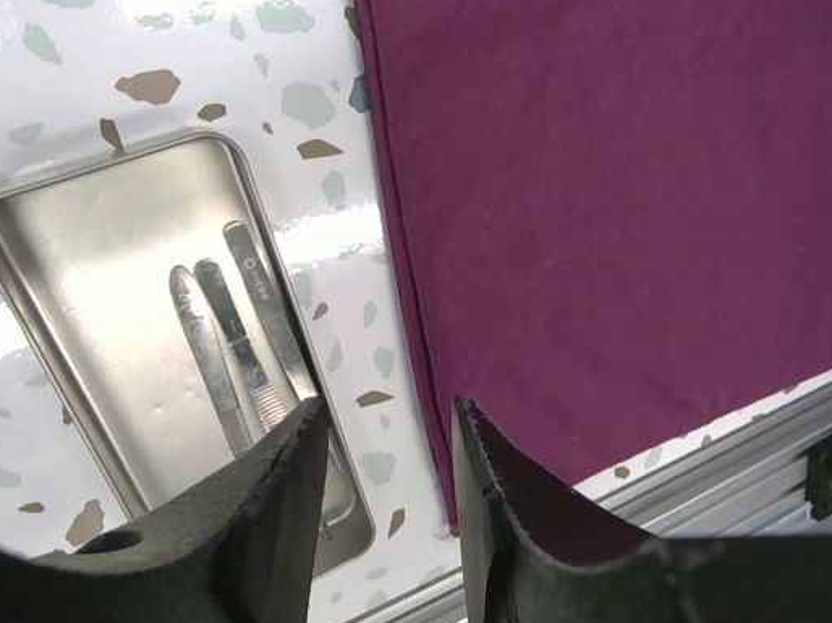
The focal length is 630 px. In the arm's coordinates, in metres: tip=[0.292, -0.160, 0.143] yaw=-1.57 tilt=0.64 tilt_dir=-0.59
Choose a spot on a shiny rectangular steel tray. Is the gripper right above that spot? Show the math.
Shiny rectangular steel tray: at (83, 245)
Spot straight below the gripper: (283, 267)
Gap right in the image: about -0.073 m
Gap up in the image: about 0.015 m
Image right, in the arm's axes = (cos(yaw), sin(yaw)) = (cos(-1.57), sin(-1.57)) = (0.001, -1.000)
Image up, in the arm's axes = (-sin(yaw), cos(yaw)) = (1.000, 0.001)
Move = gap right * image right + gap up * image up = -0.073 * (0.001, -1.000) + 0.015 * (1.000, 0.001) = (0.015, 0.073) m
Target = tip + move = (0.292, -0.160) + (0.015, 0.073) = (0.307, -0.087) m
Distance to move = sqrt(0.015^2 + 0.073^2) = 0.075 m
Lined up (within 0.02 m)? 0.075 >= 0.02, so no
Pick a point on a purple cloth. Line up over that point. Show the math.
Purple cloth: at (636, 104)
Spot straight below the gripper: (283, 267)
Gap right in the image: about 0.176 m
Gap up in the image: about 0.065 m
Image right, in the arm's axes = (cos(yaw), sin(yaw)) = (cos(-1.57), sin(-1.57)) = (0.001, -1.000)
Image up, in the arm's axes = (-sin(yaw), cos(yaw)) = (1.000, 0.001)
Move = gap right * image right + gap up * image up = 0.176 * (0.001, -1.000) + 0.065 * (1.000, 0.001) = (0.065, -0.176) m
Target = tip + move = (0.292, -0.160) + (0.065, -0.176) = (0.357, -0.336) m
Distance to move = sqrt(0.065^2 + (-0.176)^2) = 0.188 m
Lined up before moving (within 0.02 m)? 0.188 >= 0.02, so no
